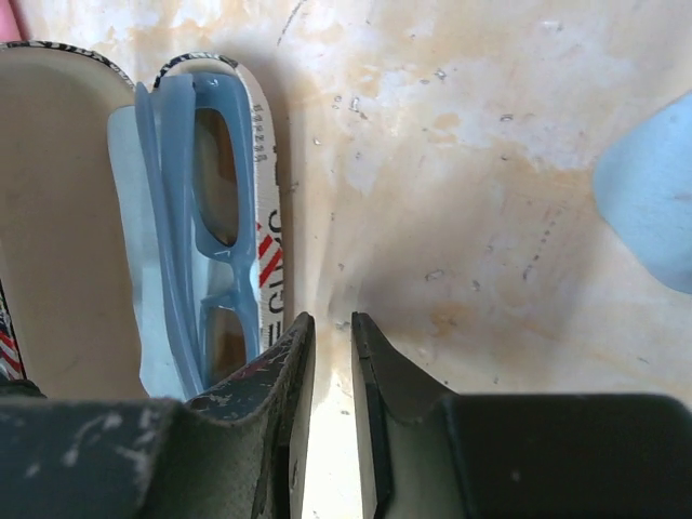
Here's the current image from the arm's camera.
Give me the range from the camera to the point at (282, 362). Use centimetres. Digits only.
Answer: 9.7
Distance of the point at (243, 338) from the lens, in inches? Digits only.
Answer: 6.1
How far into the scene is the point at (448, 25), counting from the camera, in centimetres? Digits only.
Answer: 11.2
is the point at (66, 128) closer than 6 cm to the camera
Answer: No.
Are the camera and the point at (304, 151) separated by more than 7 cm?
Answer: Yes.
